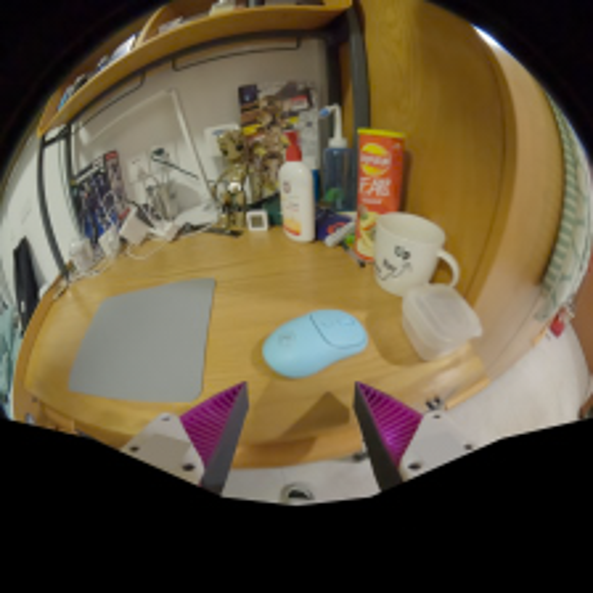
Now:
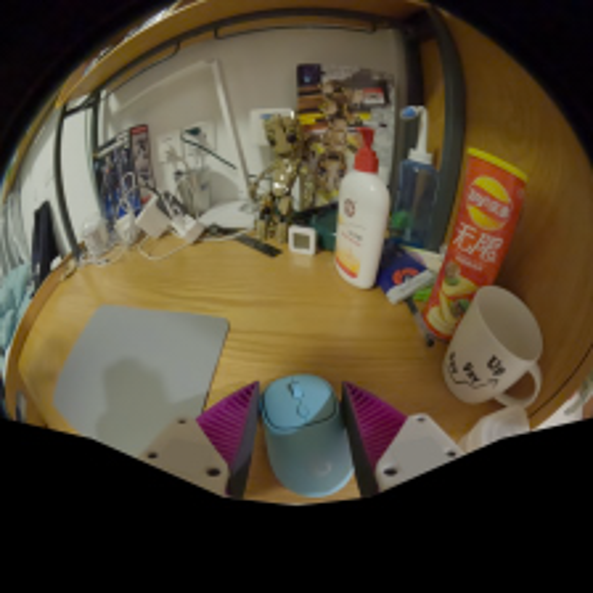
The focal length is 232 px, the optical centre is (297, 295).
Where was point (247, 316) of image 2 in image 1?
[227, 273]
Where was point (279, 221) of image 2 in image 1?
[237, 211]
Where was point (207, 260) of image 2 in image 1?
[187, 249]
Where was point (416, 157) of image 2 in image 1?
[335, 143]
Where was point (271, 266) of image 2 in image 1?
[237, 244]
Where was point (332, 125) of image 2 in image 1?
[269, 131]
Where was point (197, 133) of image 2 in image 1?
[161, 153]
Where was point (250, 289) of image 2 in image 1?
[225, 258]
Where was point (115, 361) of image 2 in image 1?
[128, 327]
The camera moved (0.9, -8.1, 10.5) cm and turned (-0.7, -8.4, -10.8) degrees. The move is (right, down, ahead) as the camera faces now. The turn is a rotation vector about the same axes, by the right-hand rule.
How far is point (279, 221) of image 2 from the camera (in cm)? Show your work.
Match in image 1: (237, 211)
Lens distortion: too large to triangulate
Depth ≈ 38.9 cm
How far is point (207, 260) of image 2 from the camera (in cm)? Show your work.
Match in image 1: (187, 249)
Lens distortion: too large to triangulate
Depth ≈ 36.7 cm
